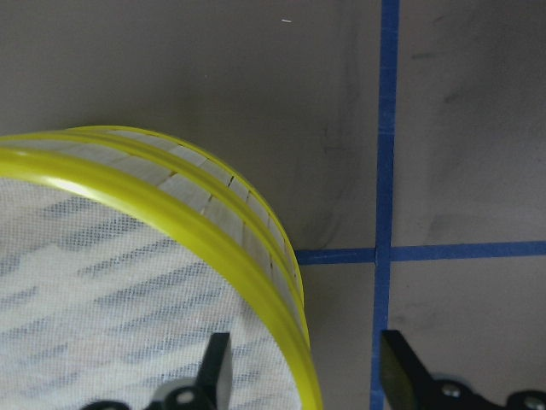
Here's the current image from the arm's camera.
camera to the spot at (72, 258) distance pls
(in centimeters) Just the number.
15.8

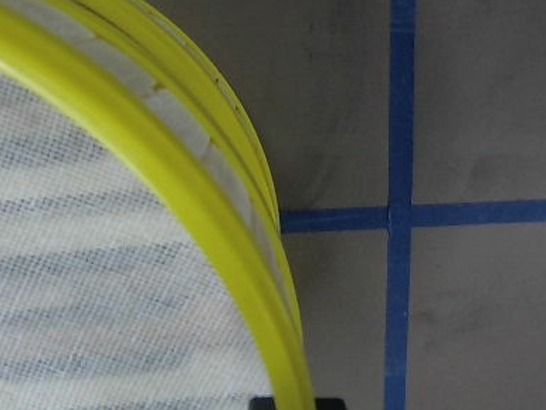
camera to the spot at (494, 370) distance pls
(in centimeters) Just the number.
30.2

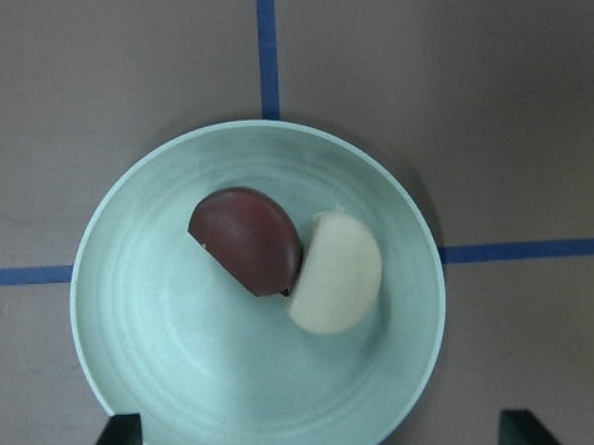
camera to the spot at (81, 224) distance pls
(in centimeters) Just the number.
32.4

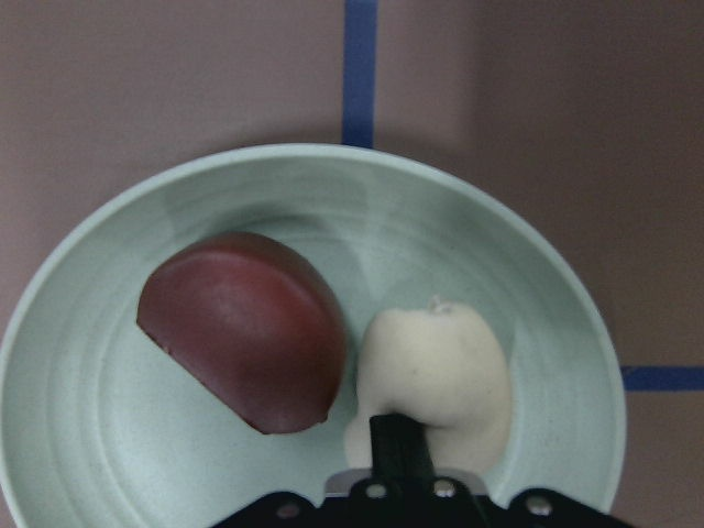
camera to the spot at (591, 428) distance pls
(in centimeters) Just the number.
16.7

